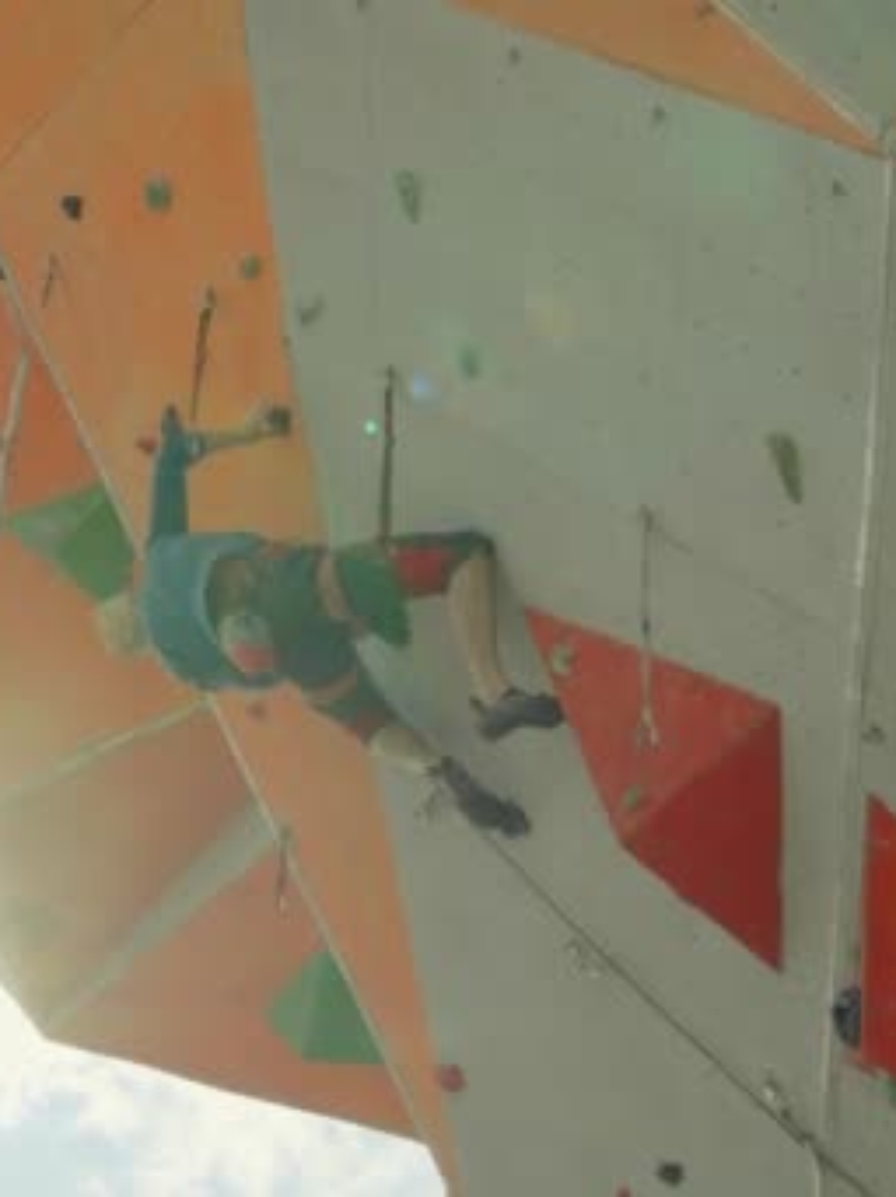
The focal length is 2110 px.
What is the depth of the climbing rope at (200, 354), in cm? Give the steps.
Edges: (210, 288), (191, 421)
Physical span ≈ 30.0 cm
Span in pixels = √((210 - 191)² + (421 - 288)²) = 134 px
Distance from the camera = focal length × physical span / span in pixels = 2110 × 30.0 / 134 = 472.4 cm
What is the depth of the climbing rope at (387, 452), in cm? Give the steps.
Edges: (391, 366), (384, 538)
Physical span ≈ 35.3 cm
Span in pixels = √((391 - 384)² + (538 - 366)²) = 172 px
Distance from the camera = focal length × physical span / span in pixels = 2110 × 35.3 / 172 = 433.0 cm
